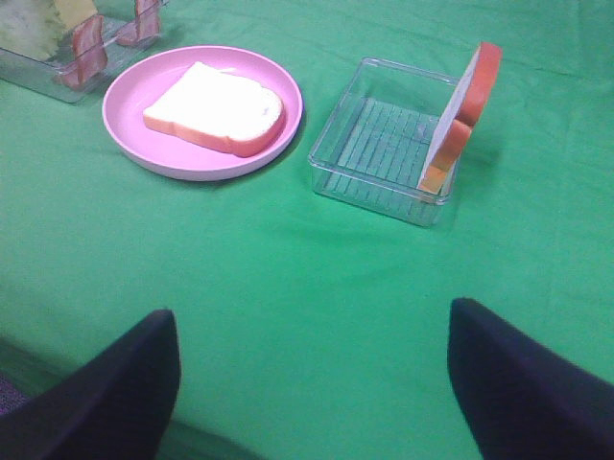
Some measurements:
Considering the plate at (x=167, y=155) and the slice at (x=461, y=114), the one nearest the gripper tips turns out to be the slice.
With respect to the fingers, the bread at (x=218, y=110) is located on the left.
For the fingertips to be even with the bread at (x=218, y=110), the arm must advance 405 millimetres.
